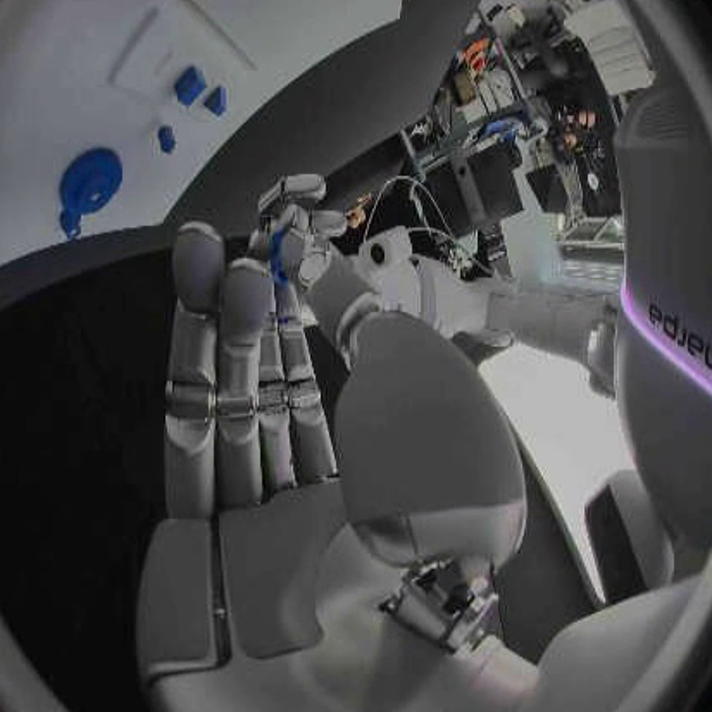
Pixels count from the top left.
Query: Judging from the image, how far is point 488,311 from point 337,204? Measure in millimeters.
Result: 1198
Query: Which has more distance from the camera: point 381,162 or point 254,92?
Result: point 381,162
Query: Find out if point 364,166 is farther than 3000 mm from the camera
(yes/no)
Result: no
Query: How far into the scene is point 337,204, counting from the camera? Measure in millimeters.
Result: 1312
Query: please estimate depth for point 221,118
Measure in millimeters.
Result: 163
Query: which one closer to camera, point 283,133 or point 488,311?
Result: point 283,133
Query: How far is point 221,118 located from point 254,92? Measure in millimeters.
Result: 41
